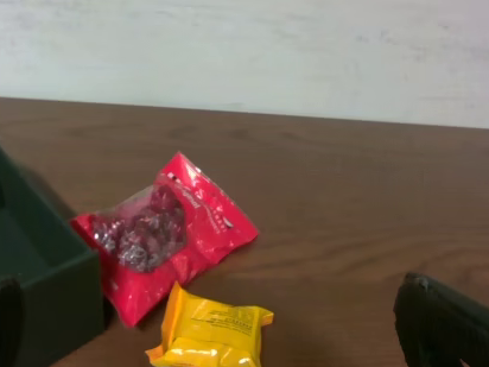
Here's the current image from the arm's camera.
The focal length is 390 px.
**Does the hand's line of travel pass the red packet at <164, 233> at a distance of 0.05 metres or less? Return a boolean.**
false

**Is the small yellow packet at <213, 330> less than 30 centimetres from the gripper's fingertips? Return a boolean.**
true

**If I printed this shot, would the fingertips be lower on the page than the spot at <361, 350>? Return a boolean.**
false

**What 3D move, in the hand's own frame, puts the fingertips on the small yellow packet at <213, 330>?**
right by 0.004 metres, down by 0.132 metres, forward by 0.110 metres

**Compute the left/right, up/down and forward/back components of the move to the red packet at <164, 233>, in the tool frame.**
left by 0.035 metres, down by 0.110 metres, forward by 0.187 metres

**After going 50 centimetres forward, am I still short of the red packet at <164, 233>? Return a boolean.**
false

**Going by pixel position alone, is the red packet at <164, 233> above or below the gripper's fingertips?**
above

